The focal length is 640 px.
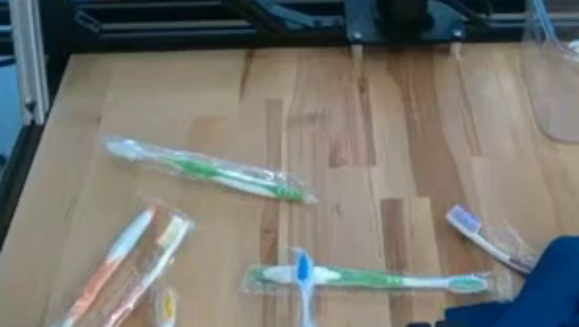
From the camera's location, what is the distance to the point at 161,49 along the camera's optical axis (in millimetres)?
722

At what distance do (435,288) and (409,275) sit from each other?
0.02 m

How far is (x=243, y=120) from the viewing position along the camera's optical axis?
63.7 cm

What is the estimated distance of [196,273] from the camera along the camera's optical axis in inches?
20.27

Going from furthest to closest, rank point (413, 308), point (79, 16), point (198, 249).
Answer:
point (79, 16)
point (198, 249)
point (413, 308)

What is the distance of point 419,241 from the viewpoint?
518mm

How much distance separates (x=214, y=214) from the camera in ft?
1.82

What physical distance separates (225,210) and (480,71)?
31.0cm

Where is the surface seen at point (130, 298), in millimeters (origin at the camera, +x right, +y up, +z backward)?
(-120, -104, -499)

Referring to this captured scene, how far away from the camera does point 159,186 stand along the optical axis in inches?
23.01

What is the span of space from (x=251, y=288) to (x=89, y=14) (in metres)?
0.40

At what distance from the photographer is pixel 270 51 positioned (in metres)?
0.71

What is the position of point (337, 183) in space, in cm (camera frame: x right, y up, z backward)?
(4.4, -1.8, -57.0)

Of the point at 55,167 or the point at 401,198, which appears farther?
the point at 55,167

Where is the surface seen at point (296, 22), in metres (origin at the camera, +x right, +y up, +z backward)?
(0.010, 0.148, -0.700)

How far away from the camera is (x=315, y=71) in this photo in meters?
0.68

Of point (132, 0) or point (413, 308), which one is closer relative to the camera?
point (413, 308)

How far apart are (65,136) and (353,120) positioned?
0.892ft

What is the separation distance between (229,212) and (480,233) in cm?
21.4

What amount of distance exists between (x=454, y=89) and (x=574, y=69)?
0.13 meters

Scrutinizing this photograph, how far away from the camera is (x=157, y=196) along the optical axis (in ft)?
1.89

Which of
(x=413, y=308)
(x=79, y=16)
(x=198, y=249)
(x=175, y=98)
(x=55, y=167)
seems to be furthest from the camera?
(x=79, y=16)

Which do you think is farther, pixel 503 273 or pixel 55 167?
pixel 55 167
